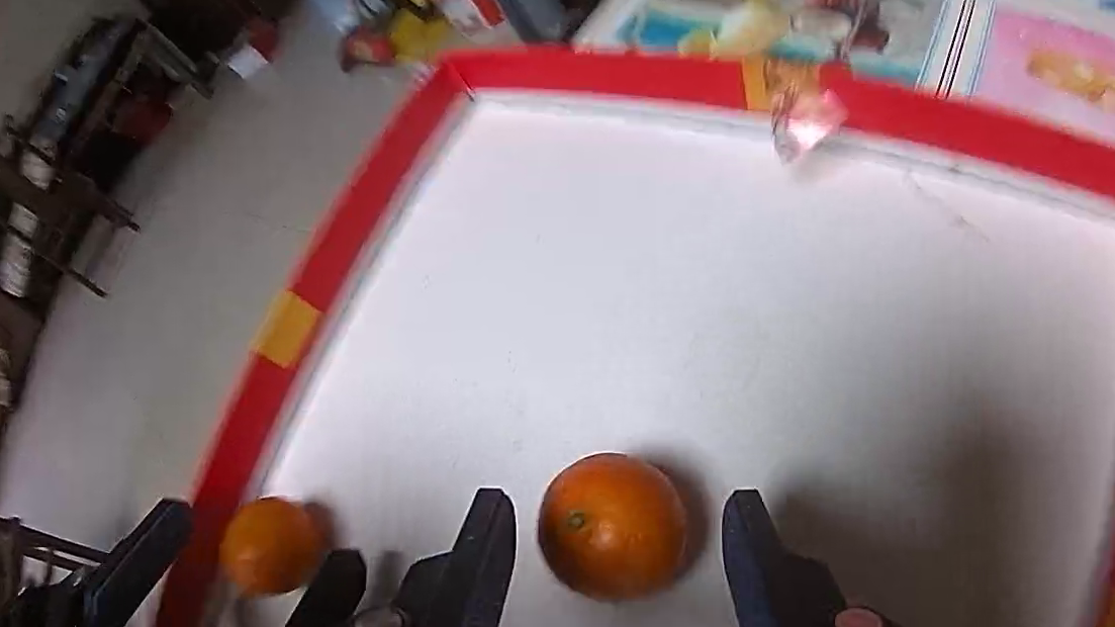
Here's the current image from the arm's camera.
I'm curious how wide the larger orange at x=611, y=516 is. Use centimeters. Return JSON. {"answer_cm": 3.1}
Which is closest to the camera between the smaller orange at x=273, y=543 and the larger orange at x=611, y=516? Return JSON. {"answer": "larger orange"}
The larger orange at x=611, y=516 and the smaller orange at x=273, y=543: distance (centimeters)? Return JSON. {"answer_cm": 11.2}
